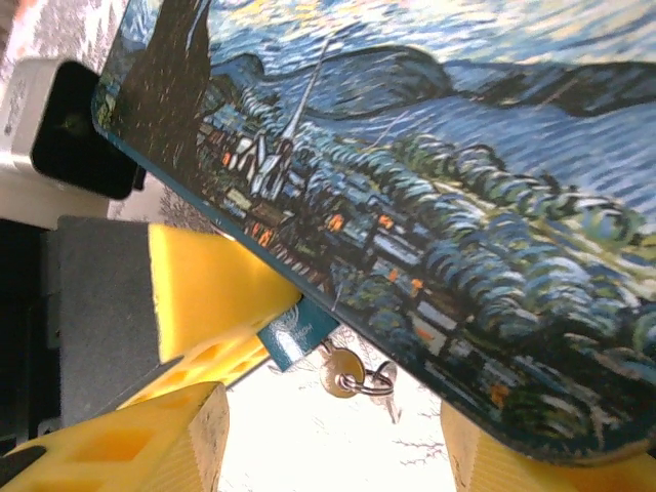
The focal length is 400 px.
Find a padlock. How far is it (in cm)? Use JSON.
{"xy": [297, 333], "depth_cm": 11.0}
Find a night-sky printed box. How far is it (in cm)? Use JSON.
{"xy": [431, 185], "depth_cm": 6.5}
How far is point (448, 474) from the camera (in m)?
0.12
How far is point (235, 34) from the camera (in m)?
0.10
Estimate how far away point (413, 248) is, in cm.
6.5
